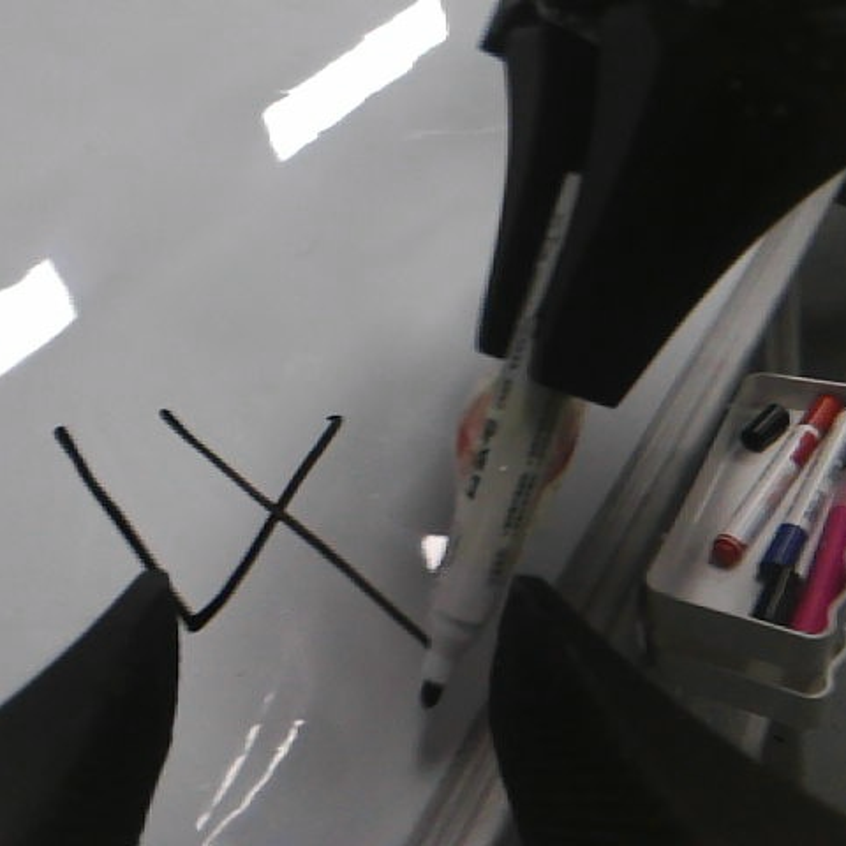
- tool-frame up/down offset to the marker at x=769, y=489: 0.153 m down
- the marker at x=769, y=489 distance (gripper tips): 0.446 m
